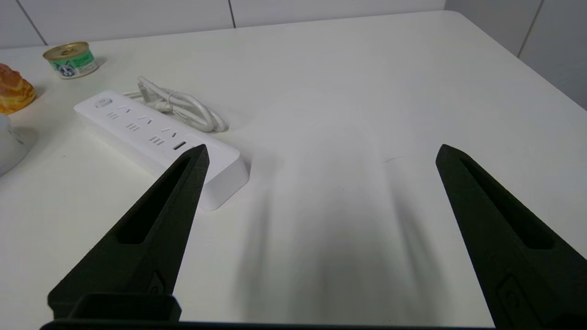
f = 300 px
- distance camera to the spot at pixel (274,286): 0.203 meters
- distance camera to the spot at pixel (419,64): 0.411 meters
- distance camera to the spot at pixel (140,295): 0.066 meters
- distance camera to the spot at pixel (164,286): 0.089 meters
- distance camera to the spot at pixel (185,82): 0.413 meters
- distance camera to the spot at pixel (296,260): 0.215 meters
